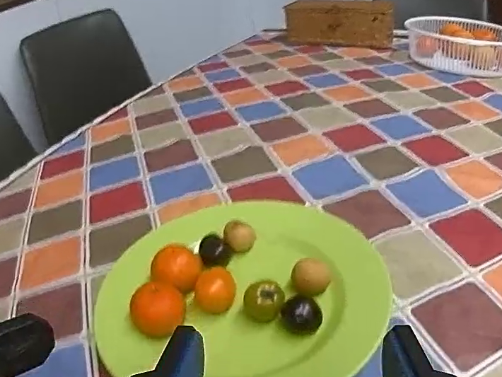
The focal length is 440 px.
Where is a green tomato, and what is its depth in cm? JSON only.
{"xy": [264, 297], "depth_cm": 29.9}
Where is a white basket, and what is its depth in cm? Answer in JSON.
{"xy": [449, 54], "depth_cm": 79.5}
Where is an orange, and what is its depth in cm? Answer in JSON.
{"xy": [158, 303], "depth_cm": 28.6}
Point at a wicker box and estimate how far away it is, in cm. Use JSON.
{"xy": [339, 22], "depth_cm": 94.2}
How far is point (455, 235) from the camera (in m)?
0.384
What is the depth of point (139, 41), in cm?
135.2
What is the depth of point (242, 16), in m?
1.923
